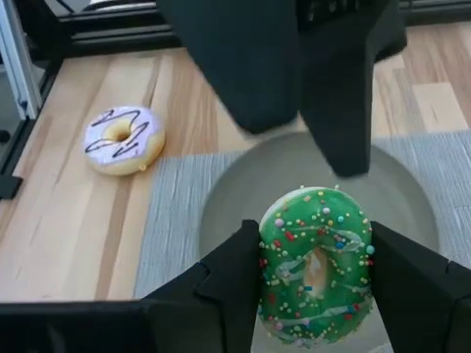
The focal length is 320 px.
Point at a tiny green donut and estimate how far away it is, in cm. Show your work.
Location: (315, 226)
Opposite edges: (261, 267), (367, 267)
Apparent size = 367 - 261 = 106 px
Real size ≈ 3.1 cm
Distance = focal length · real size / apparent size = 320 · 3.1 / 106 = 9.4 cm
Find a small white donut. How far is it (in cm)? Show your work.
Location: (126, 135)
Opposite edges: (83, 140), (164, 140)
Apparent size = 164 - 83 = 81 px
Real size ≈ 8.0 cm
Distance = focal length · real size / apparent size = 320 · 8.0 / 81 = 31.6 cm
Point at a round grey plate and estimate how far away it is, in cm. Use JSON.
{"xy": [283, 165], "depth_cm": 31.2}
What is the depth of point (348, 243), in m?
0.091
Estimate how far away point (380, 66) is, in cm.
38.7
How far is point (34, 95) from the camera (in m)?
0.390
